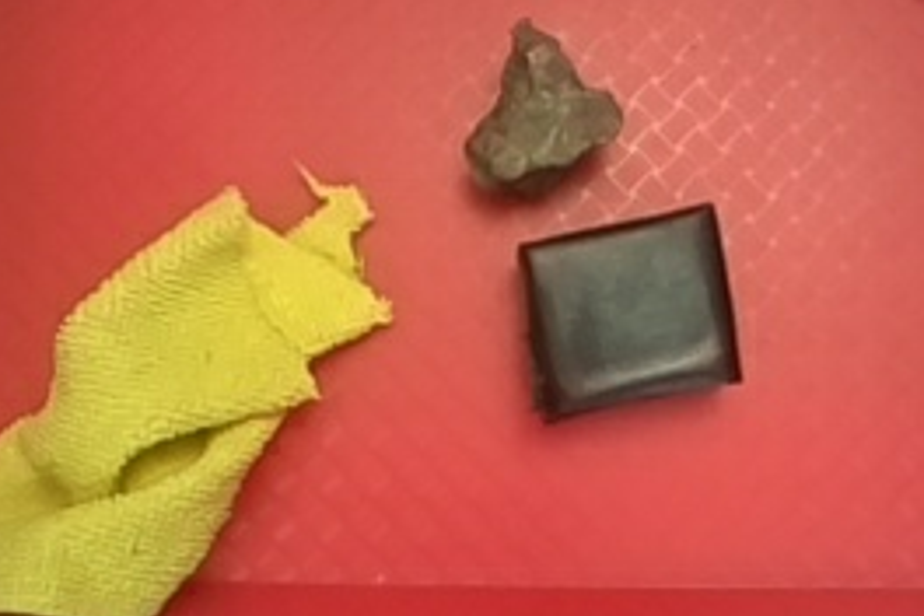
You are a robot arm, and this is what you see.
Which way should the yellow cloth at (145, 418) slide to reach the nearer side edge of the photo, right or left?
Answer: left
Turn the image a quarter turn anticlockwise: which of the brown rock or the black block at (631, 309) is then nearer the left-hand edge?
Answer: the brown rock
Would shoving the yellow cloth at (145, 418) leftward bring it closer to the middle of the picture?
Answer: no
